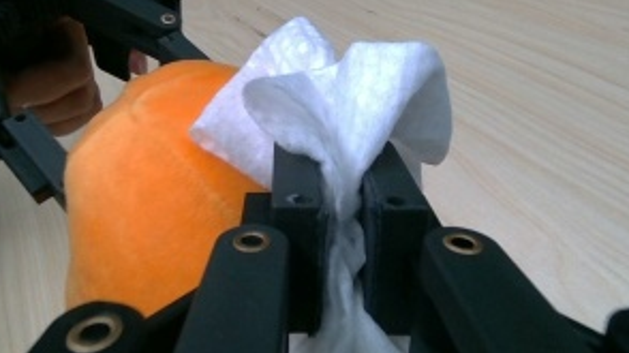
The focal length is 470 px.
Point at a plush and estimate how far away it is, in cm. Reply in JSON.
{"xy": [155, 193], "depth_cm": 9.2}
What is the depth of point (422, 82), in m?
0.10
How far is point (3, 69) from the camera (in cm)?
19.1
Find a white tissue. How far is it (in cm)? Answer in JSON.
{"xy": [307, 101], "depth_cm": 9.3}
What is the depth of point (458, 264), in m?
0.06
